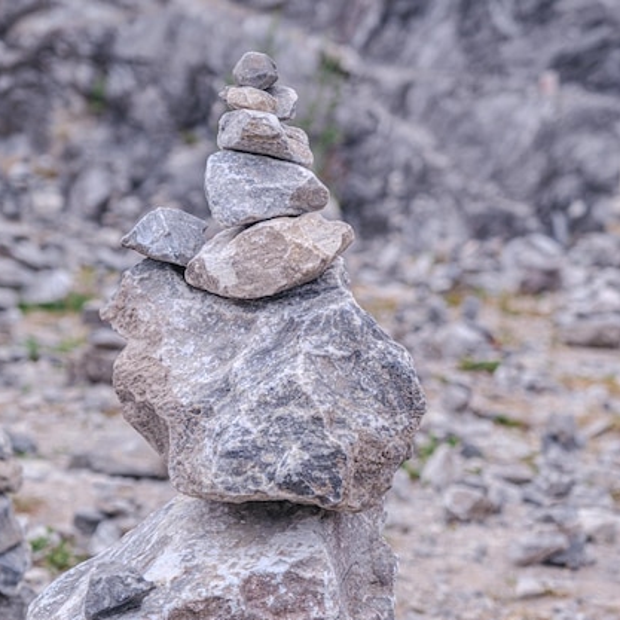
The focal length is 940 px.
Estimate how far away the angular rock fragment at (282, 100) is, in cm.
533.6
